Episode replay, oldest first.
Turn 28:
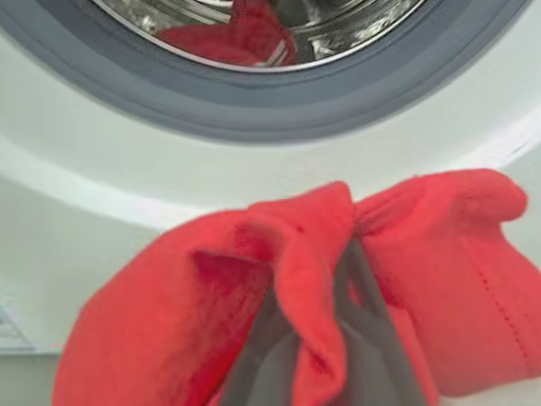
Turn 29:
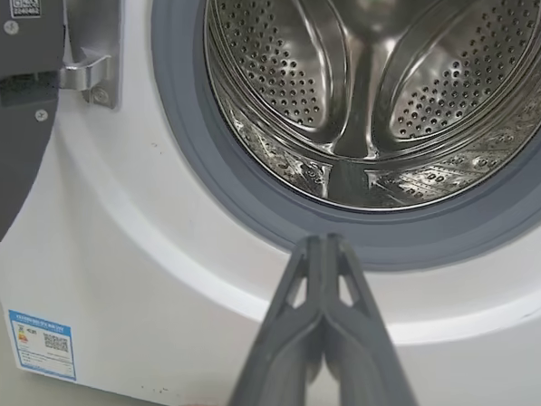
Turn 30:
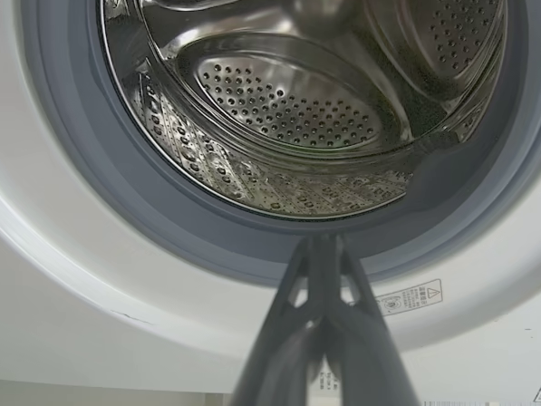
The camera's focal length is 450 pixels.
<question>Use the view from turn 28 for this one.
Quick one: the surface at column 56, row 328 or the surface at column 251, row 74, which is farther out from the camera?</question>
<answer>surface at column 56, row 328</answer>
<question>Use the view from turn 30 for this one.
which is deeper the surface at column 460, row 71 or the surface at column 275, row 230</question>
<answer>surface at column 460, row 71</answer>
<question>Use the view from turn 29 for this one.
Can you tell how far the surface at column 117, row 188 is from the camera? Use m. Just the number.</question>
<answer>0.399</answer>
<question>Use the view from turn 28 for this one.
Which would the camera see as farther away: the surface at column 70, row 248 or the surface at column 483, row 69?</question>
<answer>surface at column 70, row 248</answer>
